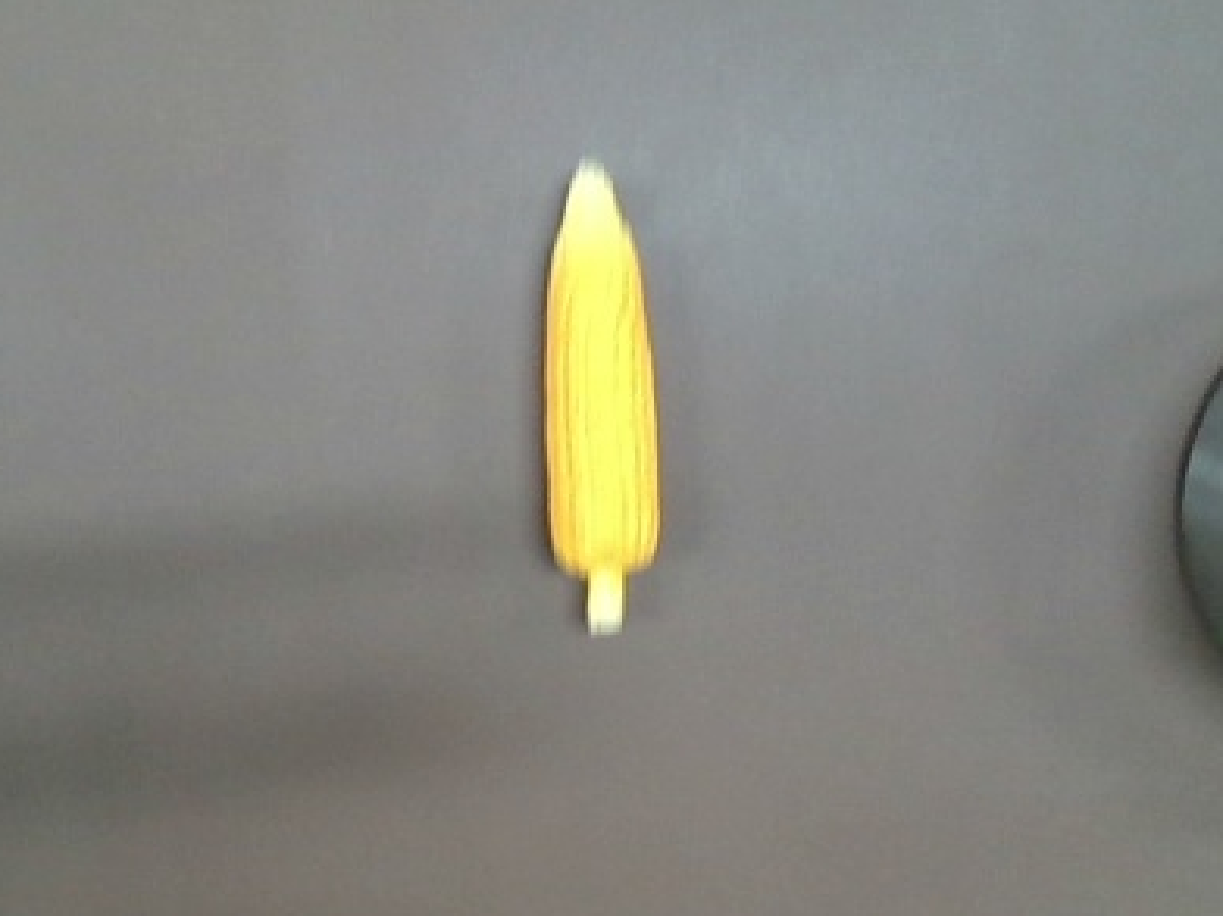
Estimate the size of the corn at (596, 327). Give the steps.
Real span ≈ 21.1 cm
Opposite edges: (591, 163), (607, 632)
Apparent span = √((607 - 591)² + (632 - 163)²) = 469 px
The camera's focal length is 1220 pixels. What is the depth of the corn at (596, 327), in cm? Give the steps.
Distance = focal length × real span / apparent span = 1220 × 21.1 / 469 = 54.9 cm
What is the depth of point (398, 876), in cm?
60.2
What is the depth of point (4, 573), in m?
0.58
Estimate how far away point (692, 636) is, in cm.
58.6
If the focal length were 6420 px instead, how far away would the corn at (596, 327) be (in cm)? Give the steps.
Distance = focal length × real span / apparent span = 6420 × 21.1 / 469 = 288.8 cm
